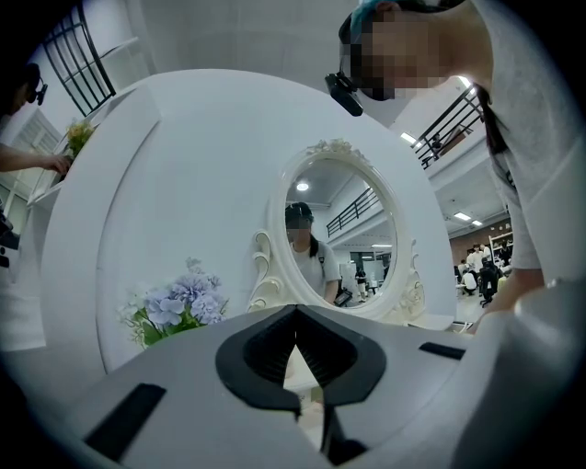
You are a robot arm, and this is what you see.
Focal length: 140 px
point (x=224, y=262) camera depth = 34.7 cm
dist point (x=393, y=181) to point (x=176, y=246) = 94.0 cm
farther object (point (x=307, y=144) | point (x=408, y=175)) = Point (x=408, y=175)
